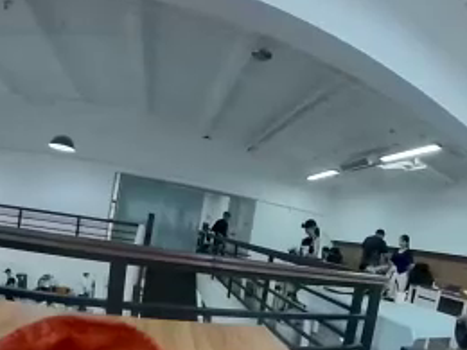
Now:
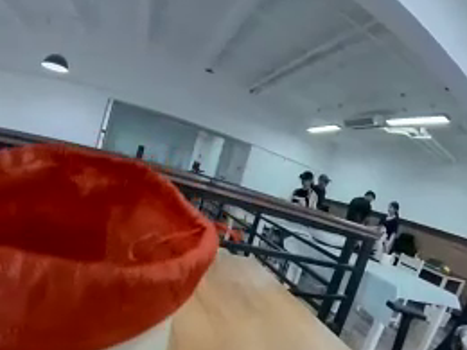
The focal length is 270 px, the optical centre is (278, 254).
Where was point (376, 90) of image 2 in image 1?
[366, 131]
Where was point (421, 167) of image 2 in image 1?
[422, 195]
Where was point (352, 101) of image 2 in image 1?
[346, 145]
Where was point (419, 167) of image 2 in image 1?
[420, 195]
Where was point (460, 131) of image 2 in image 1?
[454, 155]
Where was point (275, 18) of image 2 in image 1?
[261, 80]
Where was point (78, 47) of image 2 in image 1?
[81, 127]
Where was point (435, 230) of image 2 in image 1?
[448, 255]
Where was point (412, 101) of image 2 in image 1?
[402, 135]
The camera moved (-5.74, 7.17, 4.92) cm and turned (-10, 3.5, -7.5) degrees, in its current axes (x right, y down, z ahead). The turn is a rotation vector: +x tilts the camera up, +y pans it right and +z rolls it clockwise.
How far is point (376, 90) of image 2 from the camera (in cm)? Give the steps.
Same point in image 1: (366, 131)
Lens distortion: too large to triangulate
Depth ~ 434.8 cm
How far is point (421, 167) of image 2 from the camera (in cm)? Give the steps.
Same point in image 1: (422, 195)
Lens distortion: too large to triangulate
Depth ~ 525.5 cm
